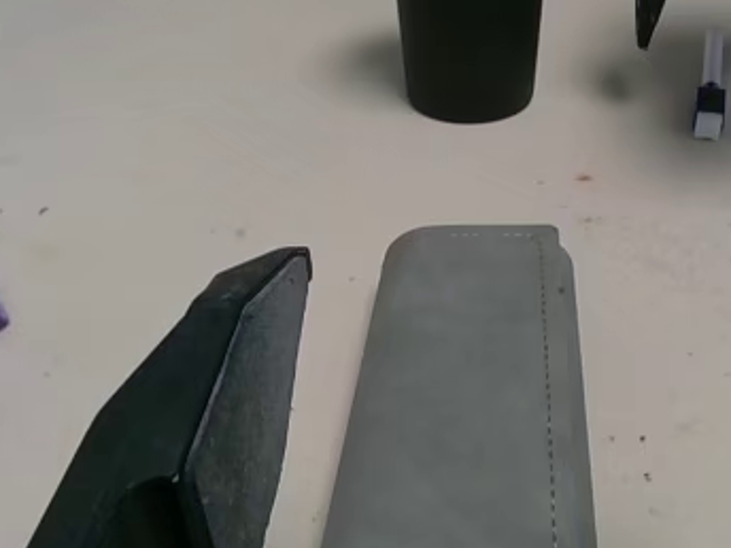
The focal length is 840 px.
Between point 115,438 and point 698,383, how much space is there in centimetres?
19.0

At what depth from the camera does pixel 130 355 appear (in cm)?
26.3

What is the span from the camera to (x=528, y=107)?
371 millimetres

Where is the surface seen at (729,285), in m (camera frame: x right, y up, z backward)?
(0.119, -0.004, -0.262)

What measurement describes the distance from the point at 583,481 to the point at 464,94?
20.8 centimetres

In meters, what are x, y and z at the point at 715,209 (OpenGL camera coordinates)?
(0.130, 0.024, -0.296)

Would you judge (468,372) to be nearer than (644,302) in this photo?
Yes

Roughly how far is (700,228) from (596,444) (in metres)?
0.110

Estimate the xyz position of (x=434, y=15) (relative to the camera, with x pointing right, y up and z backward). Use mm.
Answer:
(29, 106, -332)

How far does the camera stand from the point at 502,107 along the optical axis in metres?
0.358

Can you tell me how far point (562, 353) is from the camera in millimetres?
209

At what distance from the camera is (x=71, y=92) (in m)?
0.414

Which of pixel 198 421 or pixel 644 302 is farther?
pixel 644 302

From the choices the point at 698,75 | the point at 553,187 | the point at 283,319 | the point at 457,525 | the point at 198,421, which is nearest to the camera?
the point at 198,421

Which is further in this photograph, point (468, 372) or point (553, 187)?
point (553, 187)

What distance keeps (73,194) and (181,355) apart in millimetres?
267

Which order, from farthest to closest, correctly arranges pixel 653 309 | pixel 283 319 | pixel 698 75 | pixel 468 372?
pixel 698 75 → pixel 653 309 → pixel 468 372 → pixel 283 319

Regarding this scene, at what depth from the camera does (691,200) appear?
11.85 inches

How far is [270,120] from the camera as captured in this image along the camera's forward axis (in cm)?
37.8

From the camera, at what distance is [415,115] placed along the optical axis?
1.217 feet

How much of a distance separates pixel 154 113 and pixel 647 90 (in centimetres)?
23.0

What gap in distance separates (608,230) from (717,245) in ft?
0.124

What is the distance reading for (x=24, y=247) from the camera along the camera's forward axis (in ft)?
1.028
